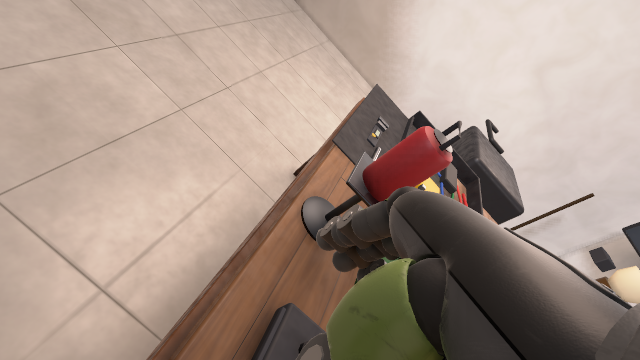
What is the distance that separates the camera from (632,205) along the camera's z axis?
3.615m

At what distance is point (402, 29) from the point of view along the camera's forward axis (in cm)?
353.5

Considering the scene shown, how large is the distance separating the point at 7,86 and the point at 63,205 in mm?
539

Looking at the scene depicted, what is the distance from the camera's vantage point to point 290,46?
308.5cm

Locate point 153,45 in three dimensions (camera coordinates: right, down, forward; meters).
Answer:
(-0.962, -0.777, 1.912)

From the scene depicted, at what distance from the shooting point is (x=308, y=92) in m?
2.850

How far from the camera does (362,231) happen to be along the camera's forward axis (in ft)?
0.520

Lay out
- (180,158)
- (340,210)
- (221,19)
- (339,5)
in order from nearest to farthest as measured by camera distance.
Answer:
(340,210), (180,158), (221,19), (339,5)

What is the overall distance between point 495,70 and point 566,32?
2.089ft

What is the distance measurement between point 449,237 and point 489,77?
3965 mm

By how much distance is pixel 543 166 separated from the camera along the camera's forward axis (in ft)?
12.236

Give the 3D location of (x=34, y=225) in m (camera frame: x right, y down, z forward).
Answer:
(-0.954, 0.152, 1.106)

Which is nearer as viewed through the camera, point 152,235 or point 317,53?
point 152,235

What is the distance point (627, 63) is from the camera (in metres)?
3.042

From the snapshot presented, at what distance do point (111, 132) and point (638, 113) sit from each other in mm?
4380

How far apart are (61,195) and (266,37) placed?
7.081ft

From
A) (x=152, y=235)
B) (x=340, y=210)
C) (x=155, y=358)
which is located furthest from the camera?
(x=152, y=235)

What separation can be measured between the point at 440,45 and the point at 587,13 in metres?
1.245

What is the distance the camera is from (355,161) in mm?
1185

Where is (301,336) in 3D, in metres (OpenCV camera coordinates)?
(-0.034, 0.289, 0.612)

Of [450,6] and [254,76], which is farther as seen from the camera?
[450,6]

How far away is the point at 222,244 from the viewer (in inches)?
60.41

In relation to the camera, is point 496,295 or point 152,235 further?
point 152,235
